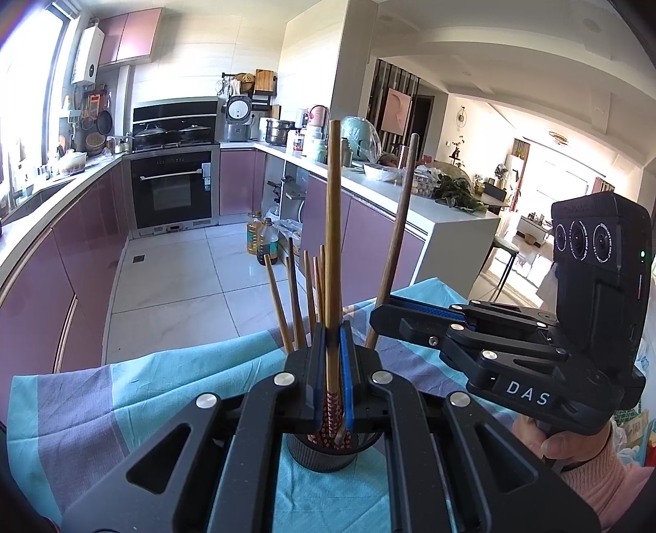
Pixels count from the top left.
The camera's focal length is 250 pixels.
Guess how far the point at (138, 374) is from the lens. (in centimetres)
23.7 centimetres
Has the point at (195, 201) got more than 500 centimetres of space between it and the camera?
no
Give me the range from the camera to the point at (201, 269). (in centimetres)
162.7 centimetres
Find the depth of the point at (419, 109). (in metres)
3.405 metres
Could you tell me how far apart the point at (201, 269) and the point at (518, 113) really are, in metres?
4.862 metres
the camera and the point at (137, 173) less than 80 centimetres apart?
no
